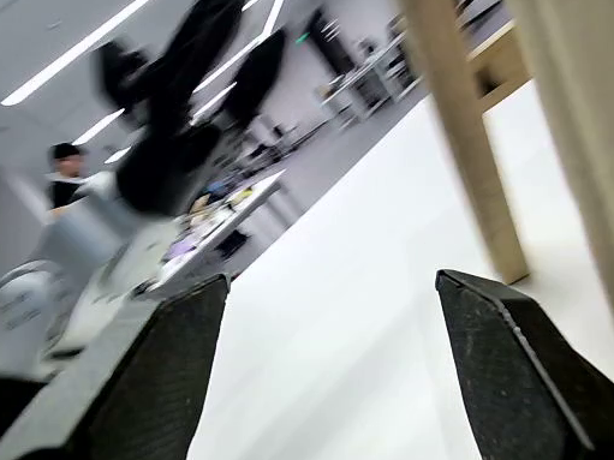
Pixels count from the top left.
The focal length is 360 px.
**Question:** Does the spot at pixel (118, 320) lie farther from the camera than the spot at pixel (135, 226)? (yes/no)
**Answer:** no

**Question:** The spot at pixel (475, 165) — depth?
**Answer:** 17.0 centimeters

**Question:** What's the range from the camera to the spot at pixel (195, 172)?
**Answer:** 24.1 centimeters

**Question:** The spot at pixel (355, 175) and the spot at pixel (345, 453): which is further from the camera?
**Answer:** the spot at pixel (355, 175)

